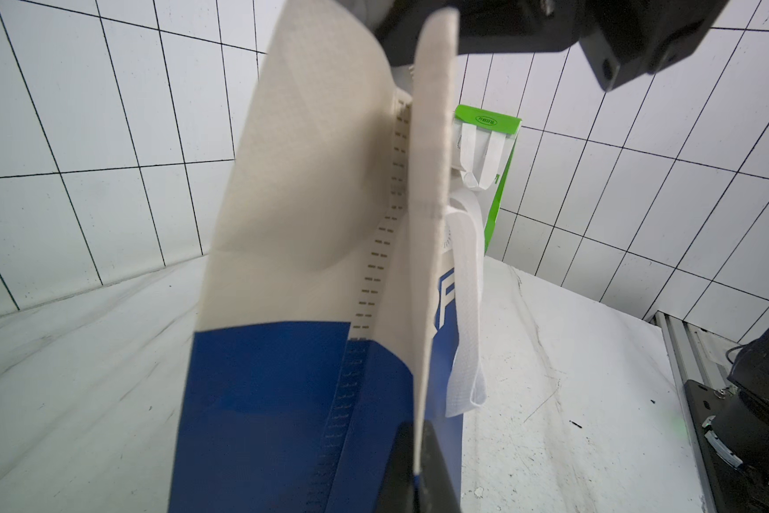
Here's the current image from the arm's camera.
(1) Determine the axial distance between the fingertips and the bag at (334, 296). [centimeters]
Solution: About 3 cm
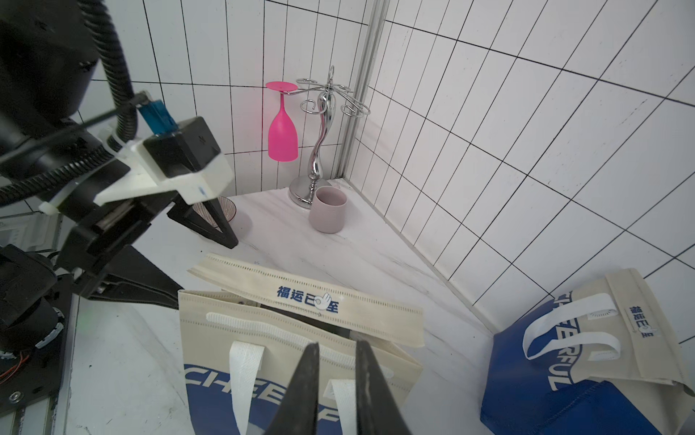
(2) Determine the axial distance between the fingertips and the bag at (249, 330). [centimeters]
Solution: About 8 cm
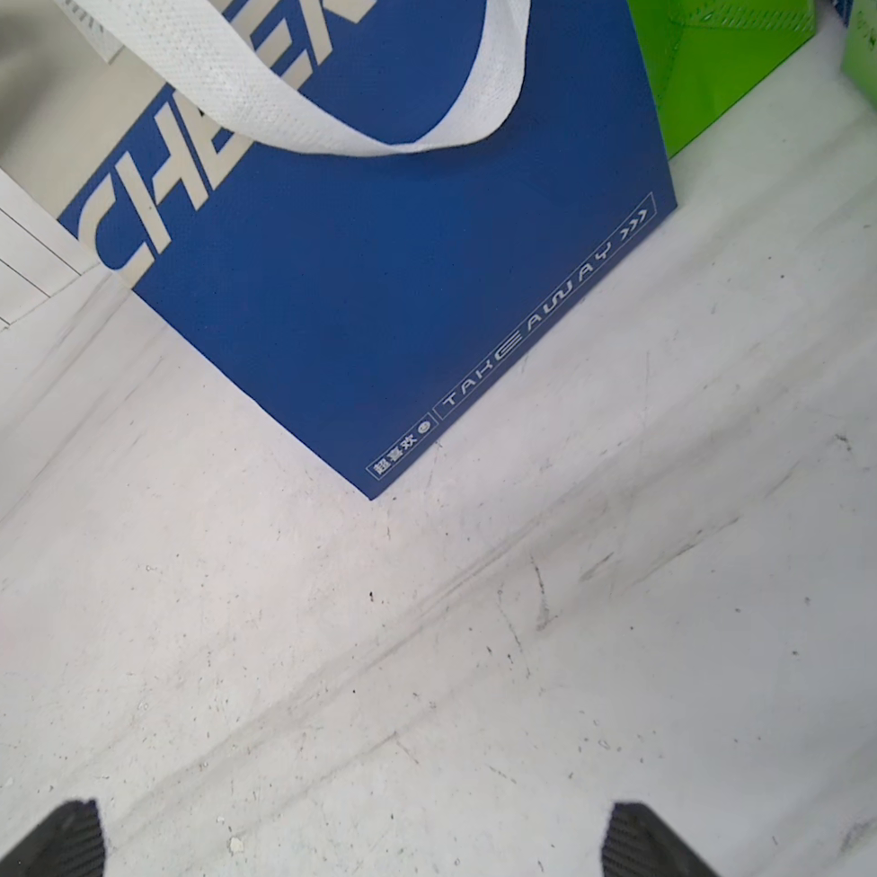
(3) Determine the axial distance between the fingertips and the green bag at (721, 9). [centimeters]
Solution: About 26 cm
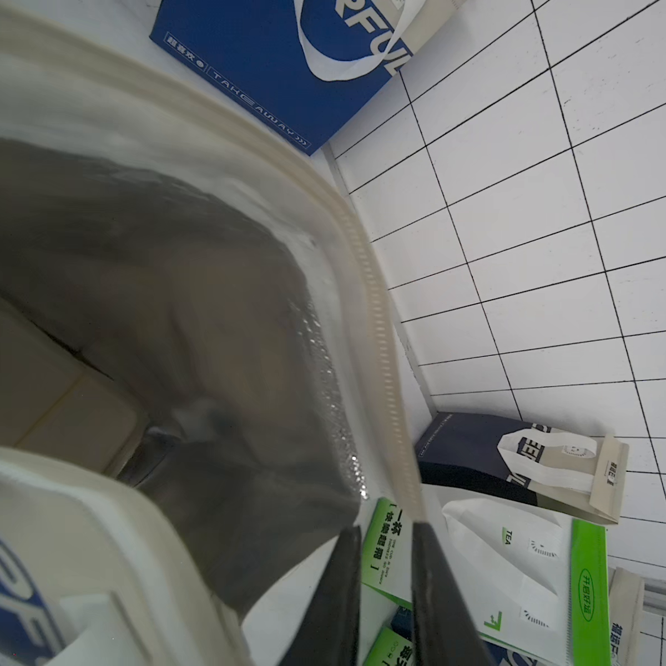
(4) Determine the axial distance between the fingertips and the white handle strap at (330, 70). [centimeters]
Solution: About 40 cm
